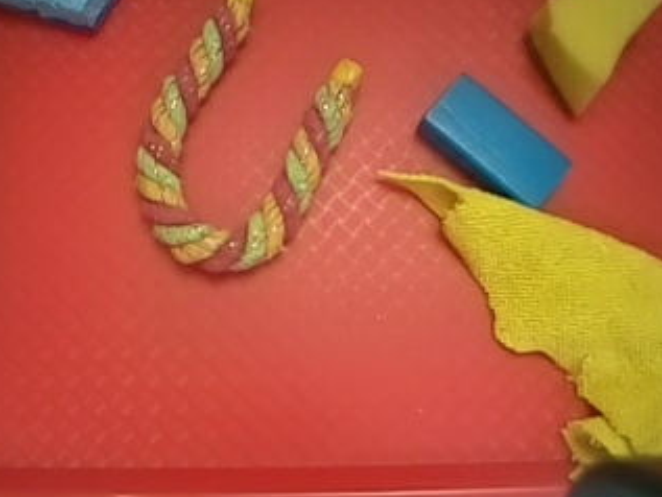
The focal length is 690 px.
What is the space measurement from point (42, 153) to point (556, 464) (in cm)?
25.6

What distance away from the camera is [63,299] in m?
0.287

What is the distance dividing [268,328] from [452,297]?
3.10 inches

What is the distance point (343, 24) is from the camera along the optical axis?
0.311 metres

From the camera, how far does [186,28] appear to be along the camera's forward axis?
12.15 inches

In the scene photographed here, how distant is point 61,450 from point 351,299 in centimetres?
13.7

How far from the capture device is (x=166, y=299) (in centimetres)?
28.8

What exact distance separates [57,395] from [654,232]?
0.870 ft

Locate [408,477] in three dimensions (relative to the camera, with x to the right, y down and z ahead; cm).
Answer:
(3.1, 9.2, 27.5)

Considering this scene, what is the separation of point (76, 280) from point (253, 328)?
0.079 meters

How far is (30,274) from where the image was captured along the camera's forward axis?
0.288 metres

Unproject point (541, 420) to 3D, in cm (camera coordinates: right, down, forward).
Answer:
(8.8, 7.2, 28.7)

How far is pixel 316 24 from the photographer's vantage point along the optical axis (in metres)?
0.311

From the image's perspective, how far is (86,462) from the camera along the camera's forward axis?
277mm

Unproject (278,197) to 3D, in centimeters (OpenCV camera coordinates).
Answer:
(-2.1, -2.1, 28.6)

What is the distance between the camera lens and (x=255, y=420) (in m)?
0.282

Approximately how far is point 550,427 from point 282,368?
11.5 cm

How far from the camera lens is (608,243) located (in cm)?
28.3
